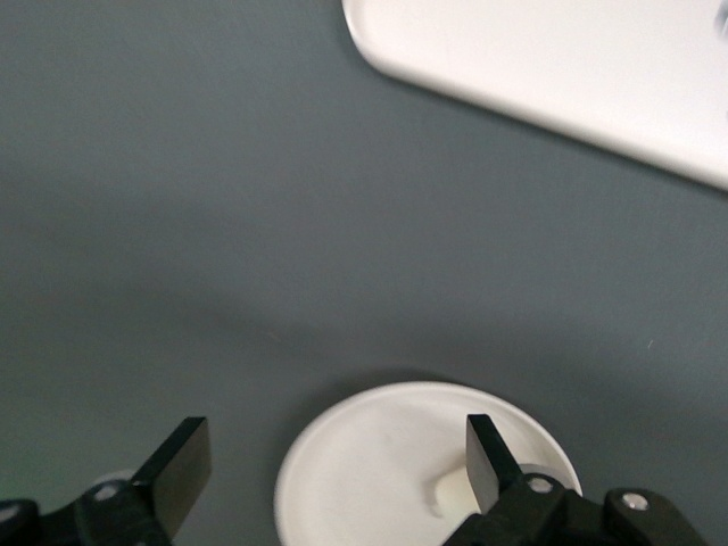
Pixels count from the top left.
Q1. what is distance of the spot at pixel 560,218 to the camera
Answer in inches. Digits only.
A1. 10.3

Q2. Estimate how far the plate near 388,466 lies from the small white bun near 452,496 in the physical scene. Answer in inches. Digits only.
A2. 1.9

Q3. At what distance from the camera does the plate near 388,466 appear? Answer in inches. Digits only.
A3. 11.9

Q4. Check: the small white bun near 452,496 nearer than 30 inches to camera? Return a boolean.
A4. true

